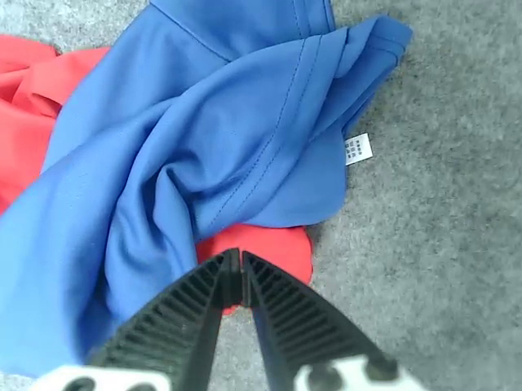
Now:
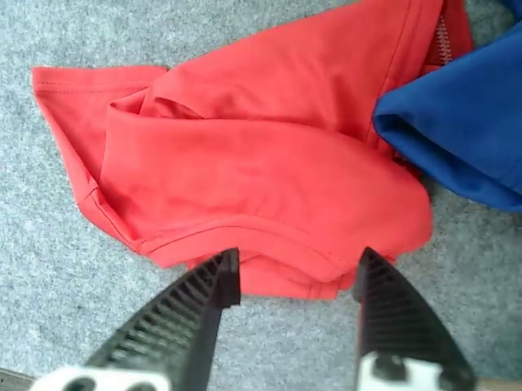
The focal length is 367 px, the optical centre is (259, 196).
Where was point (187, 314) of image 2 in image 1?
on the gripper
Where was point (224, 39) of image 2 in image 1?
[129, 32]
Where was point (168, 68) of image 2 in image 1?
[57, 50]
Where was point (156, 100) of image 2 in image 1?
[34, 95]
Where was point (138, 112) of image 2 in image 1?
[10, 100]
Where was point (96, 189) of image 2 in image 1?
out of view
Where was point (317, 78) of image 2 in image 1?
hidden
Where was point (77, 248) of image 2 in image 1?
out of view
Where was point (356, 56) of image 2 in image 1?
hidden
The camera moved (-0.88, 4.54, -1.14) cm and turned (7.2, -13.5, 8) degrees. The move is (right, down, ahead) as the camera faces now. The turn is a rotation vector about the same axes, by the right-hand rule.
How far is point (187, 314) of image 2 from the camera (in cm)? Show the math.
Match in image 1: it moves with the camera, so can't triangulate
Depth ≈ 9.6 cm
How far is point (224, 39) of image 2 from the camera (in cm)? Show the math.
Match in image 1: (129, 32)
Lens distortion: small
Without the rotation = (129, 32) rotated by (-7.2, 13.5, -8) degrees = (208, 104)
Parallax in y = 104 - 39 = 65 px
Pixels from centre = 104 - 196 = -92 px
Depth = (focal length * move down - pixels from centre * move ahead) / parallax = (367 * 4.54 - (-92) * (-1.14)) / 65 = (1666.18 - 104.88) / 65 = 1561.3 / 65 = 24.0 cm
